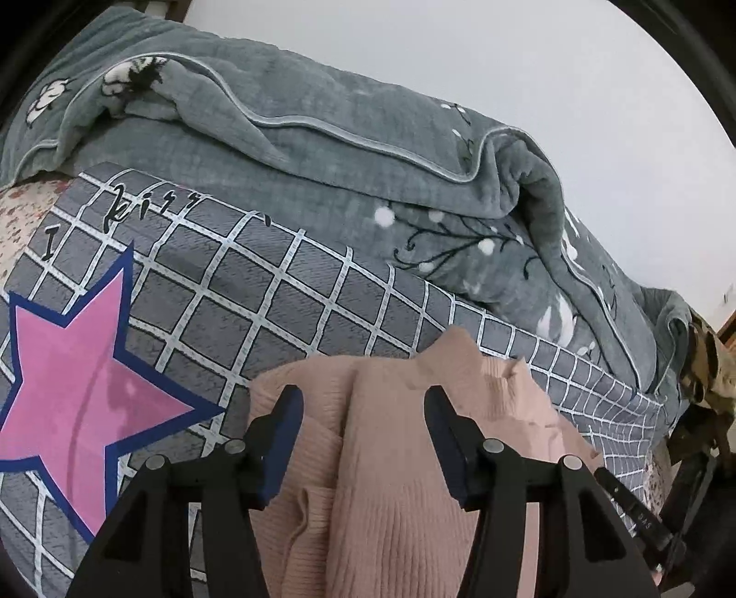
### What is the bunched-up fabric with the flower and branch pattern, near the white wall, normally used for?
Keeping a person warm

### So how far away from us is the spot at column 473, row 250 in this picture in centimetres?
26.4 cm.

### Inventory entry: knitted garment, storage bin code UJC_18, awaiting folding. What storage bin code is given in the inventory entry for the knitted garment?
The storage bin code given is UJC_18.

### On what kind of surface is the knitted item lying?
It is lying on a bed-like surface covered with a patterned fabric.

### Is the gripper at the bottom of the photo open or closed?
The gripper is open, with a gap between its two fingers.

